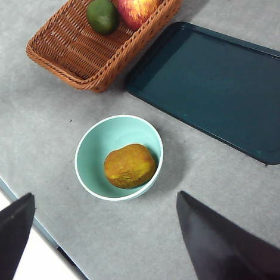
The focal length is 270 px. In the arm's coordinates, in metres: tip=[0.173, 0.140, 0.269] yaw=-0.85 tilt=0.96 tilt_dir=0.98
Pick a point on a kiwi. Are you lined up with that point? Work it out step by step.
Kiwi: pixel (130, 165)
Where the gripper would land if it went straight down: (176, 262)
Offset right in the image ≈ -0.038 m
Offset up in the image ≈ 0.109 m
Image right, in the arm's axes = (cos(yaw), sin(yaw)) = (cos(-0.85), sin(-0.85)) = (0.660, -0.751)
Image up, in the arm's axes = (-sin(yaw), cos(yaw)) = (0.751, 0.660)
Move = offset right × image right + offset up × image up = -0.038 × (0.660, -0.751) + 0.109 × (0.751, 0.660) = (0.057, 0.100) m
New position = tip + move = (0.173, 0.140) + (0.057, 0.100) = (0.230, 0.240) m
Distance to move = √(0.057² + 0.100²) = 0.115 m
Lined up (within 0.02 m)? 0.115 ≥ 0.02, so no
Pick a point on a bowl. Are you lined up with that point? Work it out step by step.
Bowl: pixel (89, 155)
Where the gripper would land if it went straight down: (176, 262)
Offset right in the image ≈ -0.100 m
Offset up in the image ≈ 0.139 m
Image right, in the arm's axes = (cos(yaw), sin(yaw)) = (cos(-0.85), sin(-0.85)) = (0.660, -0.751)
Image up, in the arm's axes = (-sin(yaw), cos(yaw)) = (0.751, 0.660)
Move = offset right × image right + offset up × image up = -0.100 × (0.660, -0.751) + 0.139 × (0.751, 0.660) = (0.038, 0.167) m
New position = tip + move = (0.173, 0.140) + (0.038, 0.167) = (0.211, 0.307) m
Distance to move = √(0.038² + 0.167²) = 0.171 m
Lined up (within 0.02 m)? 0.171 ≥ 0.02, so no
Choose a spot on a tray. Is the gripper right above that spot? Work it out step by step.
Tray: pixel (214, 83)
Where the gripper would land if it went straight down: (176, 262)
Offset right in the image ≈ 0.089 m
Offset up in the image ≈ 0.242 m
Image right, in the arm's axes = (cos(yaw), sin(yaw)) = (cos(-0.85), sin(-0.85)) = (0.660, -0.751)
Image up, in the arm's axes = (-sin(yaw), cos(yaw)) = (0.751, 0.660)
Move = offset right × image right + offset up × image up = 0.089 × (0.660, -0.751) + 0.242 × (0.751, 0.660) = (0.240, 0.093) m
New position = tip + move = (0.173, 0.140) + (0.240, 0.093) = (0.413, 0.233) m
Distance to move = √(0.240² + 0.093²) = 0.257 m
Lined up (within 0.02 m)? 0.257 ≥ 0.02, so no
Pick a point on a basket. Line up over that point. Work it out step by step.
Basket: pixel (83, 53)
Where the gripper would land if it went straight down: (176, 262)
Offset right in the image ≈ -0.124 m
Offset up in the image ≈ 0.367 m
Image right, in the arm's axes = (cos(yaw), sin(yaw)) = (cos(-0.85), sin(-0.85)) = (0.660, -0.751)
Image up, in the arm's axes = (-sin(yaw), cos(yaw)) = (0.751, 0.660)
Move = offset right × image right + offset up × image up = -0.124 × (0.660, -0.751) + 0.367 × (0.751, 0.660) = (0.194, 0.335) m
New position = tip + move = (0.173, 0.140) + (0.194, 0.335) = (0.367, 0.475) m
Distance to move = √(0.194² + 0.335²) = 0.387 m
Lined up already (within 0.02 m)? 0.387 ≥ 0.02, so no
